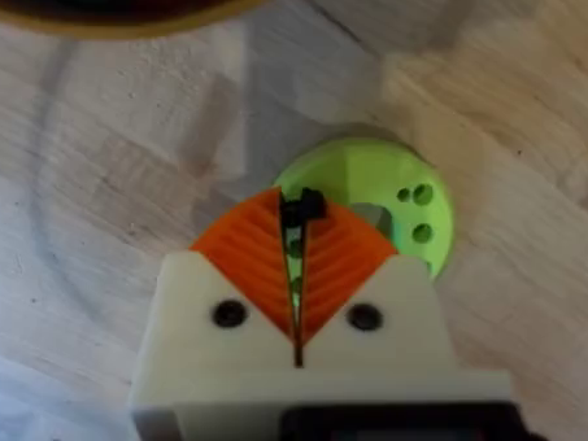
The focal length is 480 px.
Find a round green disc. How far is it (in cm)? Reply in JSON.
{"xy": [391, 201], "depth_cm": 21.6}
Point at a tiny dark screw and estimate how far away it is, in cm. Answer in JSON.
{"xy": [308, 208], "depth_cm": 18.6}
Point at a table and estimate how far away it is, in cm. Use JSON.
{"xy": [22, 234], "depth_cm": 21.9}
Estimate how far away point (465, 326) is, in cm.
25.5
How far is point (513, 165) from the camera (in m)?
0.229
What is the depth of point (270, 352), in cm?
12.6
